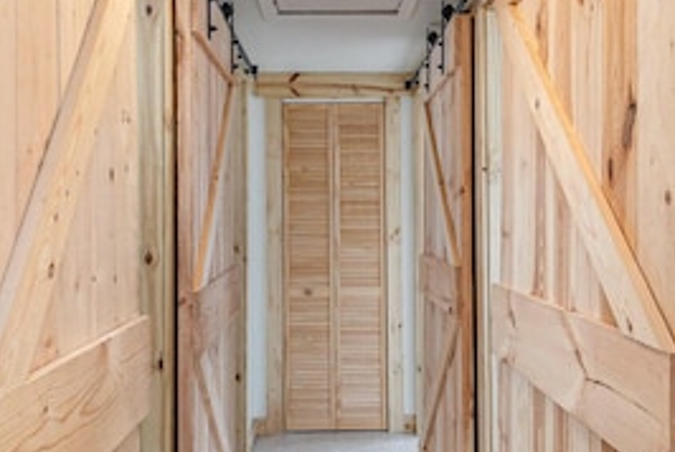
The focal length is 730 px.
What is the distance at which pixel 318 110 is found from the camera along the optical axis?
5058 mm

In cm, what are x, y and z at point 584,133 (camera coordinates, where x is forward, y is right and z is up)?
(154, 52, 20)

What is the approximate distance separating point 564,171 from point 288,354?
3.70 m

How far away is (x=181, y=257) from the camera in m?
2.32

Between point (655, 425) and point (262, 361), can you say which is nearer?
point (655, 425)

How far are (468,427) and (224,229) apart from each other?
140cm

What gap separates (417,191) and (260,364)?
1.60m

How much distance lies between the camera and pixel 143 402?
5.44 feet

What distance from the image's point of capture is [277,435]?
4936mm

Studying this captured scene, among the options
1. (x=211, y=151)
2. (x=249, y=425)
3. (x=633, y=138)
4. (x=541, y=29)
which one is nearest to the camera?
(x=633, y=138)

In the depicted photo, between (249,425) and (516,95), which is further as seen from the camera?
(249,425)

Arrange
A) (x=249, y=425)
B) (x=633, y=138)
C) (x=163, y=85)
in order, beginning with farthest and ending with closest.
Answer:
1. (x=249, y=425)
2. (x=163, y=85)
3. (x=633, y=138)

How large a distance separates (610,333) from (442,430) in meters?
2.22

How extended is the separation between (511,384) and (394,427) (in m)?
2.99

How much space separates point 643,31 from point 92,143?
99 cm

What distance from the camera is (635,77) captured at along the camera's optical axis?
1285 millimetres

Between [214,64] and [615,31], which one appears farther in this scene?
[214,64]

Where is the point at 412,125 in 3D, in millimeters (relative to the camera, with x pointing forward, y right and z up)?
(5093, 521, 697)

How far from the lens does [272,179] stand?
5033mm

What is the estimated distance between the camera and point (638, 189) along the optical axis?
128cm

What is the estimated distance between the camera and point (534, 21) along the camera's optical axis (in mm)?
1890

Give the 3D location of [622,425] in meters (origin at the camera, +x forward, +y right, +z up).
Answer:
(1.30, 0.51, -0.36)

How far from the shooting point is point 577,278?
1578 mm
